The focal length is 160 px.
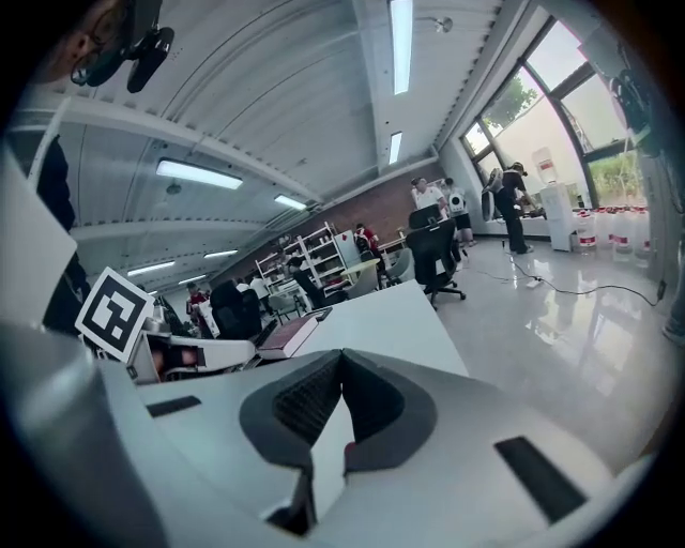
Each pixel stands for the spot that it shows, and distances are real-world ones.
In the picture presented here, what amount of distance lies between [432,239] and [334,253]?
331.7 centimetres

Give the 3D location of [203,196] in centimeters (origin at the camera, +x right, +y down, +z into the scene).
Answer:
(-234.4, -126.2, 209.5)

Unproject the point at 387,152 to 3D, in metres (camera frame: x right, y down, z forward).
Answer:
(1.064, -2.745, 3.182)

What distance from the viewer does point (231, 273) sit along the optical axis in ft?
15.585

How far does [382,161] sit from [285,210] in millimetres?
2857

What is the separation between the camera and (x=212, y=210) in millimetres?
2575

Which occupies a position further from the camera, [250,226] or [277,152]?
[250,226]

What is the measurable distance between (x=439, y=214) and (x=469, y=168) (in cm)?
311.9

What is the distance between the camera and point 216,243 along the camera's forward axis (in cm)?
390.5

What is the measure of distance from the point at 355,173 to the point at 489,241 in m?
3.522

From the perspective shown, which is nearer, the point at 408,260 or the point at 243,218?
the point at 408,260

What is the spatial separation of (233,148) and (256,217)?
247.2cm

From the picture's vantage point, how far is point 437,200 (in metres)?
2.183

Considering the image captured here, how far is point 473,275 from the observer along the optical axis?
1.850 meters

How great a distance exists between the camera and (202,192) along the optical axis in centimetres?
199.0

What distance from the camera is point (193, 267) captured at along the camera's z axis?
3.854 meters

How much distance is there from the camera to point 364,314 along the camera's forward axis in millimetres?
558

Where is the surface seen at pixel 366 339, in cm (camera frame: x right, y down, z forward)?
(6.4, 18.1, 40.0)

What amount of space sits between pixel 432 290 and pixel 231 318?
1.965m

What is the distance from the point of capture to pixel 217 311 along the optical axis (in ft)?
3.593

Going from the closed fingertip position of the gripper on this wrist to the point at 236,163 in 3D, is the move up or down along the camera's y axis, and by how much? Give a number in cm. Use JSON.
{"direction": "up", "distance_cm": 147.8}

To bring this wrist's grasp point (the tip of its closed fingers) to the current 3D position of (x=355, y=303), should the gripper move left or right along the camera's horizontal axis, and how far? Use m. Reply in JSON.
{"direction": "right", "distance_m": 0.067}

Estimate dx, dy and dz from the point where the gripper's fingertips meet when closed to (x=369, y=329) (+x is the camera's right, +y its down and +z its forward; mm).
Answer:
(87, 116, 340)

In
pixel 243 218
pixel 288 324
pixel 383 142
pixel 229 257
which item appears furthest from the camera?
pixel 229 257

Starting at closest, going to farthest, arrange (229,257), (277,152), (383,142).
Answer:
(277,152)
(383,142)
(229,257)

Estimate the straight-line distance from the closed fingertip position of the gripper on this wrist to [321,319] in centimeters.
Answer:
56.8
